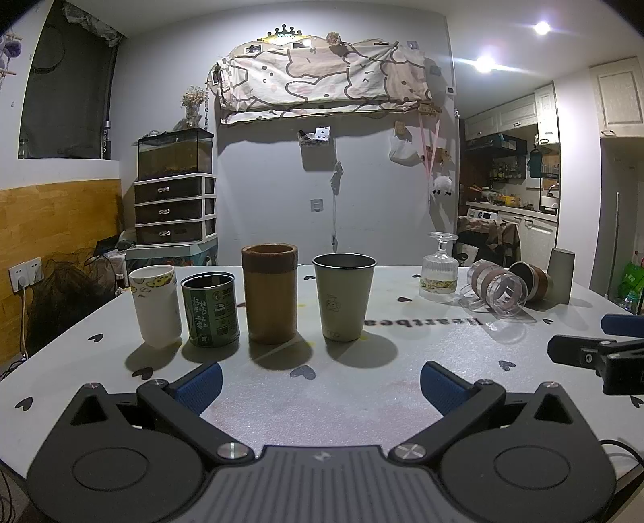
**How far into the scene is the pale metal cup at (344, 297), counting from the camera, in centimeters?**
36.3 cm

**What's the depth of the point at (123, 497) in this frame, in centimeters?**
3.8 cm

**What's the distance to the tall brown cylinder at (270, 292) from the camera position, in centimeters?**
35.8 cm

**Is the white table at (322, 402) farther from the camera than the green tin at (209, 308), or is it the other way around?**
the green tin

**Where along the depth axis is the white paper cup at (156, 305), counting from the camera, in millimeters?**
329 mm

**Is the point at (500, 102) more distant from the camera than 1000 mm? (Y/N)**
Y

